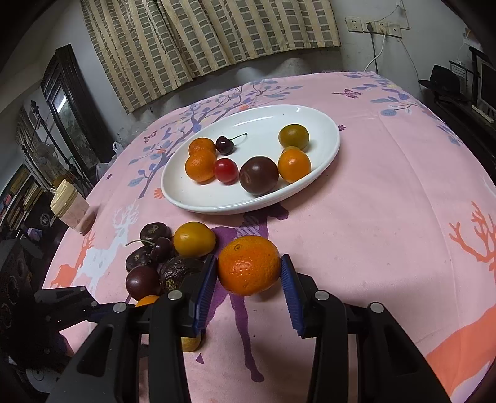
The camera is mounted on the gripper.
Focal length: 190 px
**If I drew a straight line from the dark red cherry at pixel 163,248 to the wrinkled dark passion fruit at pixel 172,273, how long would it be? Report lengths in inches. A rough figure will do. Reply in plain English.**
Going straight from the dark red cherry at pixel 163,248 to the wrinkled dark passion fruit at pixel 172,273 covers 2 inches.

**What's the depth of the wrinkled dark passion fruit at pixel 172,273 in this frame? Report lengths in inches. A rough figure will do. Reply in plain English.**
From the lens, the wrinkled dark passion fruit at pixel 172,273 is about 5 inches away.

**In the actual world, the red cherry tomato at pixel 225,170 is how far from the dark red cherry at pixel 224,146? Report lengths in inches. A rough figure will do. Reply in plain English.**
From the red cherry tomato at pixel 225,170 to the dark red cherry at pixel 224,146 it is 3 inches.

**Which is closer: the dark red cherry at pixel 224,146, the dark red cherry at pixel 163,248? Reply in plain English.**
Between the dark red cherry at pixel 224,146 and the dark red cherry at pixel 163,248, the one closer to the camera is the dark red cherry at pixel 163,248.

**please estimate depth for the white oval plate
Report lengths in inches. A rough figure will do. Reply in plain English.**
The image puts the white oval plate at a depth of 12 inches.

